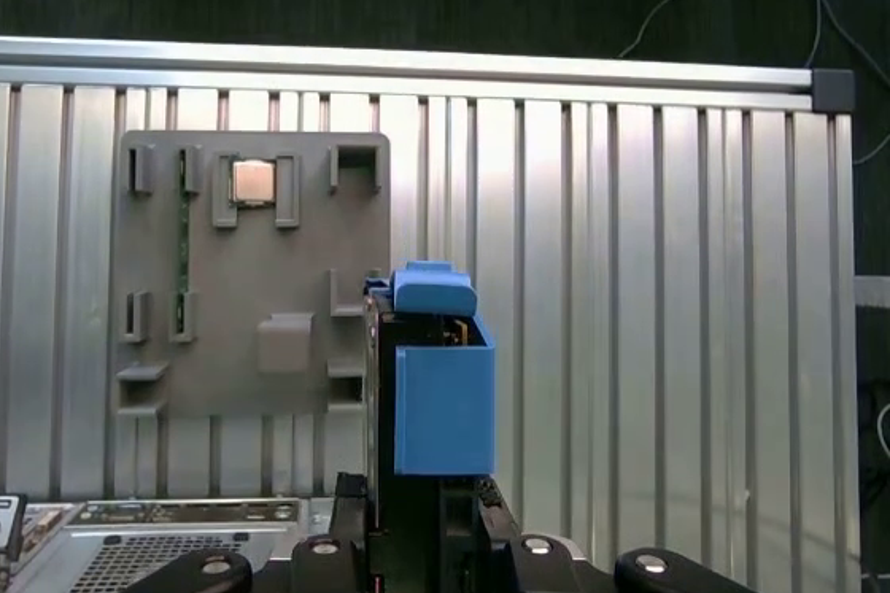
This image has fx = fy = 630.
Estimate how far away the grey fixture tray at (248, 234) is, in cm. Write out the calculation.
True span ≈ 21.3 cm
Edge pixels: (250, 132), (250, 412)
Span in the image = 412 - 132 = 280 px
Depth = focal length · true span / span in the image = 630 · 21.3 / 280 = 47.9 cm
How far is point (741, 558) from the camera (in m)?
0.513
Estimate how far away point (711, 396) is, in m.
0.515
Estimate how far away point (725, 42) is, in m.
1.392
